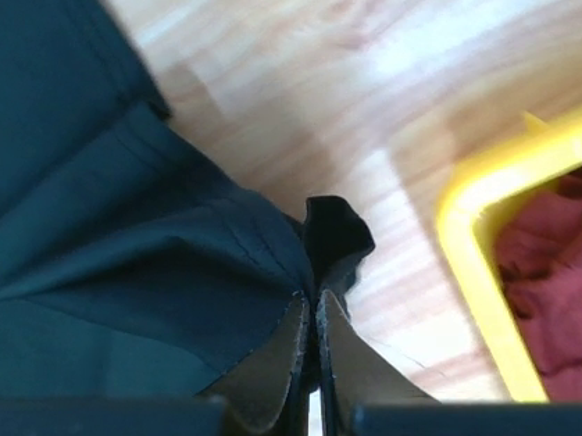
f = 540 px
The estimated depth of the spot at pixel (510, 129) from the camera is 23cm.
The spot at pixel (263, 290) appears at a camera distance of 23cm.
Between the spot at pixel (475, 339) and the spot at pixel (222, 53), the more distant from the lens is the spot at pixel (475, 339).
The camera sees the spot at pixel (197, 350) at a depth of 24cm.
The distance separating the spot at pixel (263, 290) and the spot at pixel (475, 339) is roughly 11cm.
